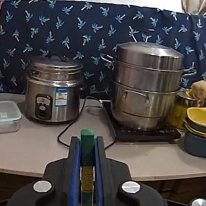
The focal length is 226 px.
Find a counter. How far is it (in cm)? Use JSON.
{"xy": [145, 158], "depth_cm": 76.4}
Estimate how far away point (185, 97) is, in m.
0.984
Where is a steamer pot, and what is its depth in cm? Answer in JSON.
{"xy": [149, 86], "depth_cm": 80.2}
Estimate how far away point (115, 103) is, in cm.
89.9
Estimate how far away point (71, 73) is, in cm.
91.3
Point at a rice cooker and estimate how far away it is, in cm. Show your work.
Location: (54, 90)
Edges: (26, 88), (79, 91)
Apparent size = √((79 − 26)² + (91 − 88)²) = 53 px
Actual size ≈ 22.3 cm
Distance = focal length × actual size ÷ apparent size = 226 × 22.3 ÷ 53 = 95.1 cm
